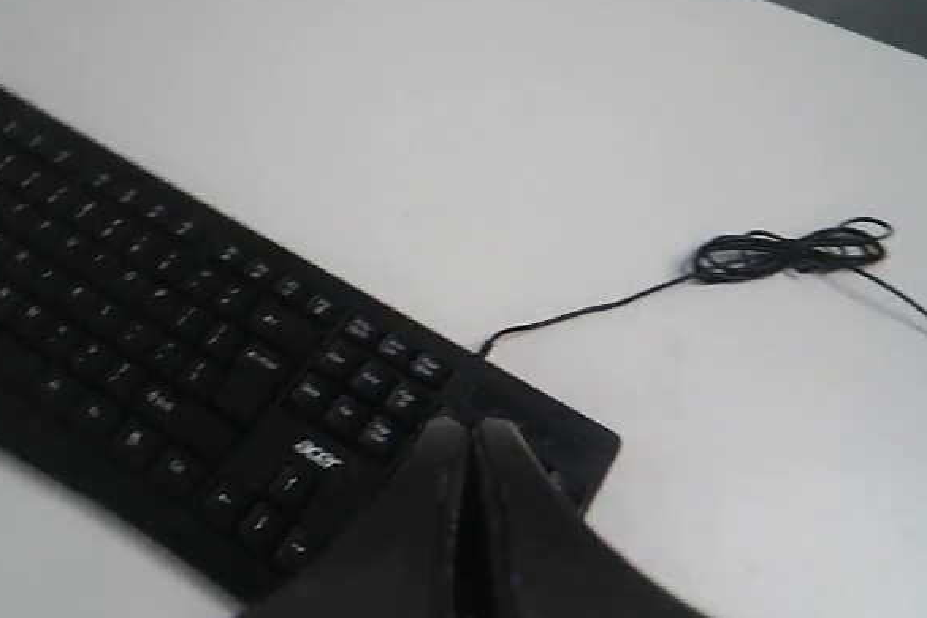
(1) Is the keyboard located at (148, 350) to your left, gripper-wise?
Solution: yep
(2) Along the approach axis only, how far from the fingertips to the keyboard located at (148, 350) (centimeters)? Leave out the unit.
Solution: 24.1
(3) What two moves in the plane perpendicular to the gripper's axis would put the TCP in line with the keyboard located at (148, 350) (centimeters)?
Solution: left: 14.6 and down: 7.9
